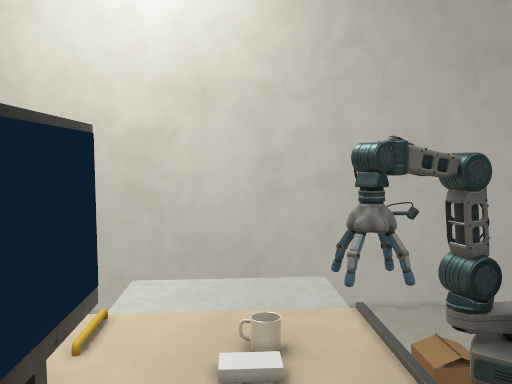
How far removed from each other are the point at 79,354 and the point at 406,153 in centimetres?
102.1

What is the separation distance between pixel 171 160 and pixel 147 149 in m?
0.214

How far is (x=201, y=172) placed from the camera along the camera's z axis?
3.954 metres

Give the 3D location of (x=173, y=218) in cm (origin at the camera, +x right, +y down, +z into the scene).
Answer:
(-68.5, 22.0, 397.0)

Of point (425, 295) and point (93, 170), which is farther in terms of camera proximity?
point (425, 295)

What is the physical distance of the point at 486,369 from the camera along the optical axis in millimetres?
1128

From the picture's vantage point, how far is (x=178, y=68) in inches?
152.91

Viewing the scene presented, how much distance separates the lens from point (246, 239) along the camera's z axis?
4.015m

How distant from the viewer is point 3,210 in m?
0.606

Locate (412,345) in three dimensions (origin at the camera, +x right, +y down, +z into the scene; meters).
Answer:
(0.894, 0.877, 2.733)

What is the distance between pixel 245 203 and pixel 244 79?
1.020 m

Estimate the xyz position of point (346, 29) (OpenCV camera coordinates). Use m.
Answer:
(0.744, -1.335, 3.931)

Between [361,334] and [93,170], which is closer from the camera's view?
[93,170]

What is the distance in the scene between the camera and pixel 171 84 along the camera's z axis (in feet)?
12.763

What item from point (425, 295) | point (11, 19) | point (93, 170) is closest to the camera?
point (93, 170)

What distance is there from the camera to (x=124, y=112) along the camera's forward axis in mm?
3887

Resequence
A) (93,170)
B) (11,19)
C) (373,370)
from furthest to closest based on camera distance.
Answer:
1. (11,19)
2. (373,370)
3. (93,170)

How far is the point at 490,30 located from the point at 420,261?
2.023 meters

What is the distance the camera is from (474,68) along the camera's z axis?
157.86 inches

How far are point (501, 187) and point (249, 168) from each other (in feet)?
7.105

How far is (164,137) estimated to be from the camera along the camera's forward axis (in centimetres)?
391.8

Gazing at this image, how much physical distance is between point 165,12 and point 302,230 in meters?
2.101

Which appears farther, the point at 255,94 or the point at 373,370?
the point at 255,94
